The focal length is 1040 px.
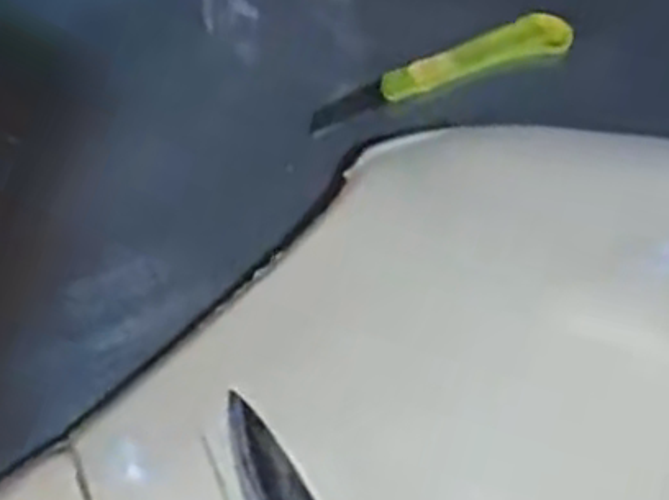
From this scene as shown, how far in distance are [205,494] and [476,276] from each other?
0.671ft

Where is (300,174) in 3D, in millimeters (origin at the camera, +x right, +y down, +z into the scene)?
(-22, -48, 675)

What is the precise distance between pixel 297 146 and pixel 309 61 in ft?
0.20

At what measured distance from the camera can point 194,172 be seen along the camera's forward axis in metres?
0.68

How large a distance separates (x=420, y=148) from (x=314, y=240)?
0.287 ft

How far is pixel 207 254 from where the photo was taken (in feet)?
2.20

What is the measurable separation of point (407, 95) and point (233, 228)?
146 mm

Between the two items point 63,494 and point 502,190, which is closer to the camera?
point 63,494

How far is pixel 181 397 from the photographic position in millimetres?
567

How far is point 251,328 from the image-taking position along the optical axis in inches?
23.30

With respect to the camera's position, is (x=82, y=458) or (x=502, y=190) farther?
(x=502, y=190)

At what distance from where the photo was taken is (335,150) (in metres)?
0.68

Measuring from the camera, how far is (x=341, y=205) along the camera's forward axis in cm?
62.1

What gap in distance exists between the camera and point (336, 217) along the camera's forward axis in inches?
24.33

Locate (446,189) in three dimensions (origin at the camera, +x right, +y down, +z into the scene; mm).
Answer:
(68, -37, 629)

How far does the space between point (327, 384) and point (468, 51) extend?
251mm

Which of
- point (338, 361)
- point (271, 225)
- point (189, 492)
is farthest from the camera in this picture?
point (271, 225)

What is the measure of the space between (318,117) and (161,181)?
11.0cm

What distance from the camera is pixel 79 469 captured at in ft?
1.80

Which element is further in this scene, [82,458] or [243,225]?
[243,225]

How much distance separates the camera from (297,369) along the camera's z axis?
0.60 meters

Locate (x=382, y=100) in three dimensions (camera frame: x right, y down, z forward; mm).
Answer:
(32, -99, 695)

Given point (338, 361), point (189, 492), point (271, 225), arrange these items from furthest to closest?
point (271, 225), point (338, 361), point (189, 492)
